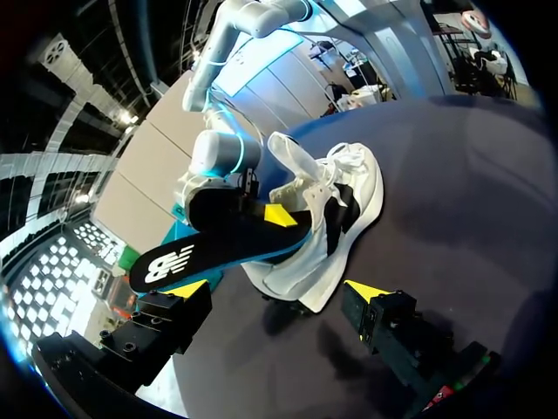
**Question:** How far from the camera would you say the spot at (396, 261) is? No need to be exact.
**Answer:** 18 cm

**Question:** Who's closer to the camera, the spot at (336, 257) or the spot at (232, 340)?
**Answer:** the spot at (336, 257)

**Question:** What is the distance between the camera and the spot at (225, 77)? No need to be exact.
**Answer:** 156 cm

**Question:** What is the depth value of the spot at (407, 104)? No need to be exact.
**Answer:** 32 cm

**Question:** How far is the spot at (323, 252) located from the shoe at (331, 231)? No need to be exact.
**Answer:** 3 cm

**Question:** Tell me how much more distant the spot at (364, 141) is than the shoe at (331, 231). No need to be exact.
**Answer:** 16 cm

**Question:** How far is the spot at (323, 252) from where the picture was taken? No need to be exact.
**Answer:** 20 cm

